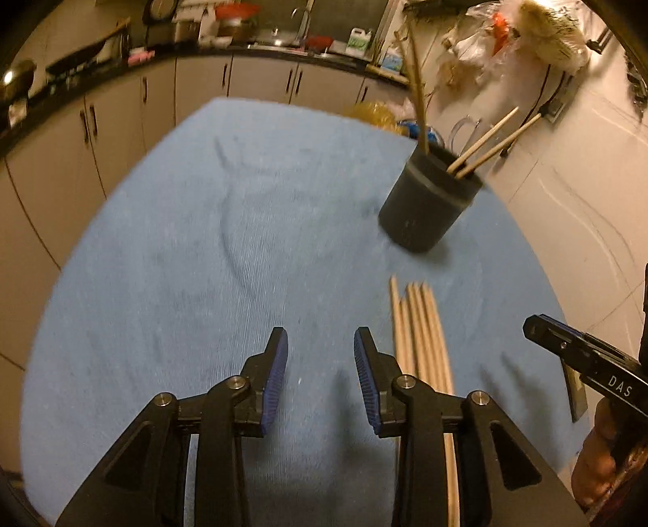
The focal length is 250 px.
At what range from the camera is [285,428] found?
124 mm

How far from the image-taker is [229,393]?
0.227 feet

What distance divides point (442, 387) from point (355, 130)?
1.538 ft

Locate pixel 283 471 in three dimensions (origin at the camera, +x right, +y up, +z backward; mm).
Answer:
(-23, -119, -106)

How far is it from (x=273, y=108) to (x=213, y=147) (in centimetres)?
22.3

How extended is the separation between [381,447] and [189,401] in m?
0.126

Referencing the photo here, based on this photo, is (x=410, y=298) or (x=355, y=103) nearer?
(x=410, y=298)

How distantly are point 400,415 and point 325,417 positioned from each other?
88 millimetres

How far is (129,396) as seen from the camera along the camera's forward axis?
102mm

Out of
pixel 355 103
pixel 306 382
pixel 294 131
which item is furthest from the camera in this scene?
pixel 355 103

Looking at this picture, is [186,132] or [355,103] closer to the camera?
[186,132]

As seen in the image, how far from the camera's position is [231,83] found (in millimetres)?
1047

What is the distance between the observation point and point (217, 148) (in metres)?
0.289

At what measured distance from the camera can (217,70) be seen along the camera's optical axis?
0.964 metres

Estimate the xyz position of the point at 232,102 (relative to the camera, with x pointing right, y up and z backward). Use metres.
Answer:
(-0.191, 0.338, -0.418)

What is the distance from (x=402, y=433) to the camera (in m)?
0.062

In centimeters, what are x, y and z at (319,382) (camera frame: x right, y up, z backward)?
(-0.3, -7.7, -14.9)

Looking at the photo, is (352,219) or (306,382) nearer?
(306,382)

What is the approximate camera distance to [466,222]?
34.6 cm

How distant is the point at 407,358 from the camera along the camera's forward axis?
17.0 centimetres

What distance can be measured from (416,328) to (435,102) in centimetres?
126.7

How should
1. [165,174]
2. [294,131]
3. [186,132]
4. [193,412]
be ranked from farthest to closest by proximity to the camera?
[294,131], [186,132], [165,174], [193,412]

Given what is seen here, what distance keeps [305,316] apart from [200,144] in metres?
0.279
